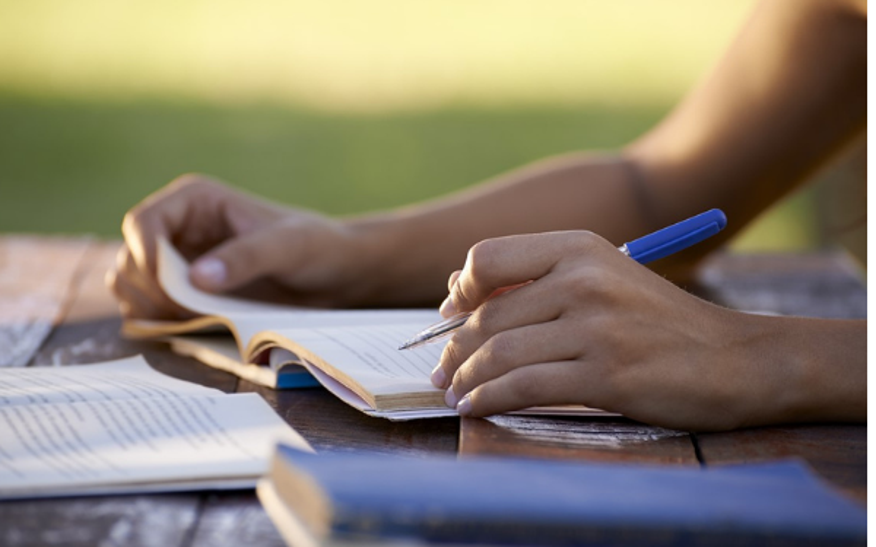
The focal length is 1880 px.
Wider than 0.8 inches? I mean the blue pen near x=632, y=250.
a) Yes b) No

b)

What is the true length of the blue pen near x=632, y=250, not its size in pixels?
a) 9.1 inches b) 14.8 inches c) 5.6 inches d) 3.5 inches

c)

So how far away from us is the blue pen near x=632, y=250 in this picture?
a) 20.8 inches b) 30.1 inches c) 14.4 inches

b)

